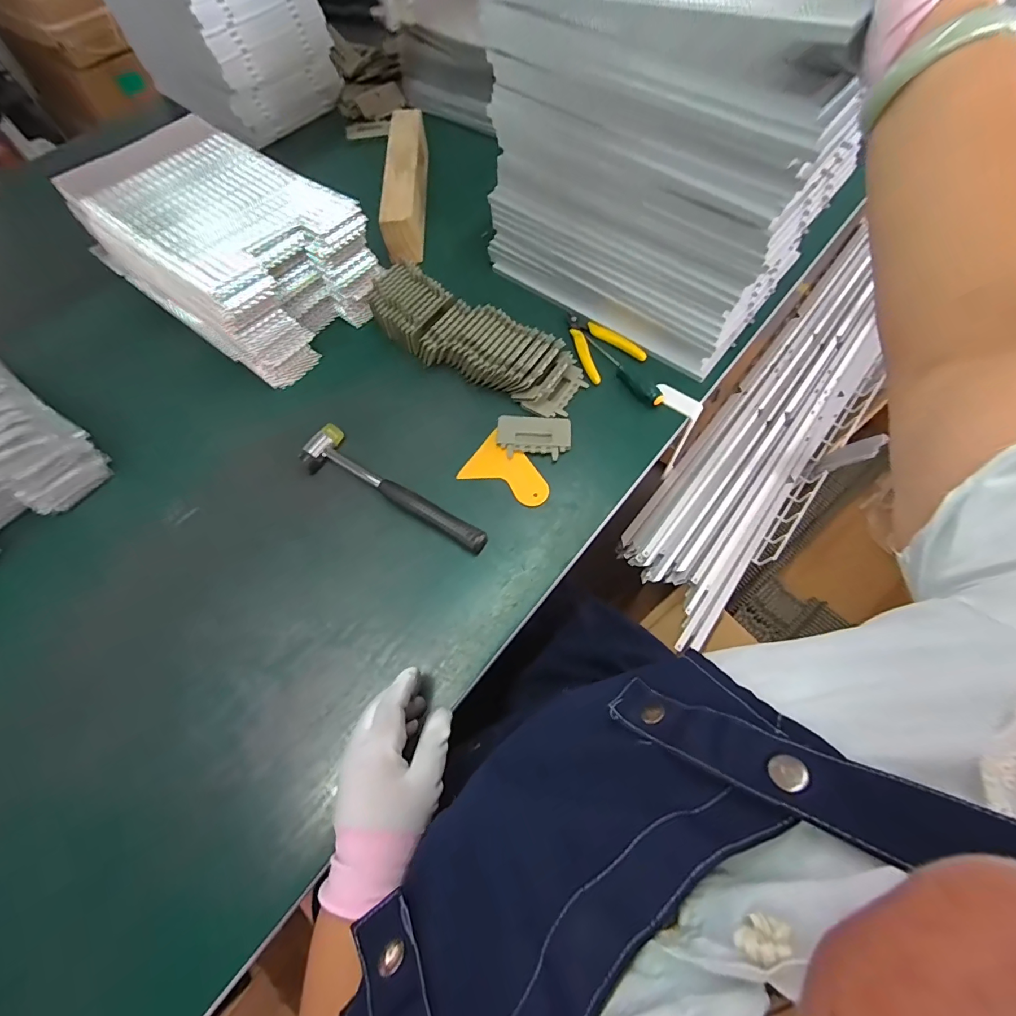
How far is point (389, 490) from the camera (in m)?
0.485
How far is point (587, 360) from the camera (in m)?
0.580
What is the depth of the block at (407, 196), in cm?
69.0
